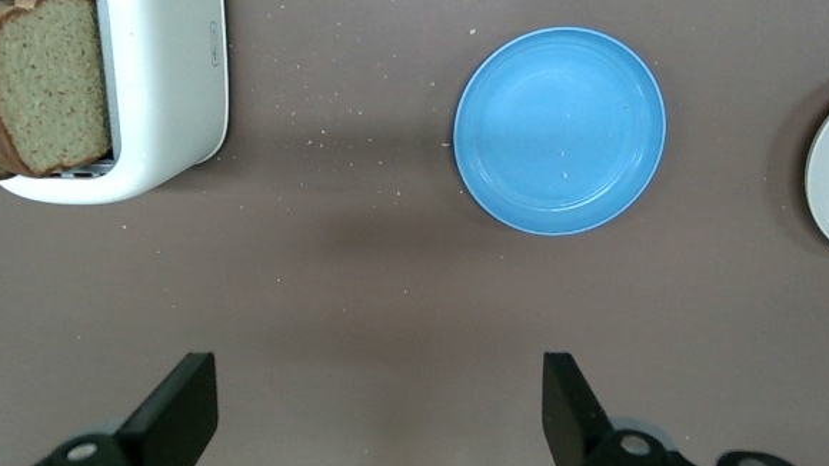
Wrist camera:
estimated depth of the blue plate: 0.535 metres.
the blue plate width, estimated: 0.196 metres.
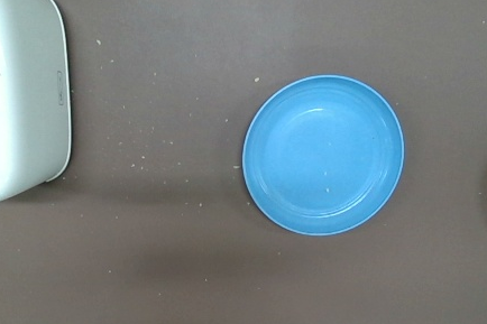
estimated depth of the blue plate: 0.550 metres.
